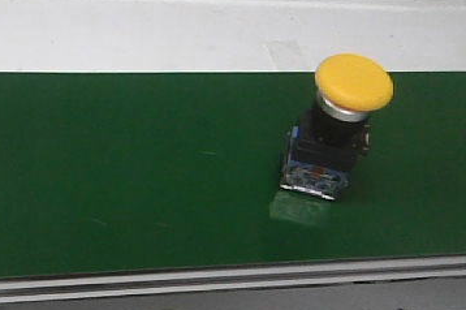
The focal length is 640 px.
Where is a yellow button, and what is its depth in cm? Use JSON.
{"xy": [352, 81], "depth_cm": 30.4}
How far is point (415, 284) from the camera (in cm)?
41.9
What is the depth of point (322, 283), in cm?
34.9
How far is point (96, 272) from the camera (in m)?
0.31
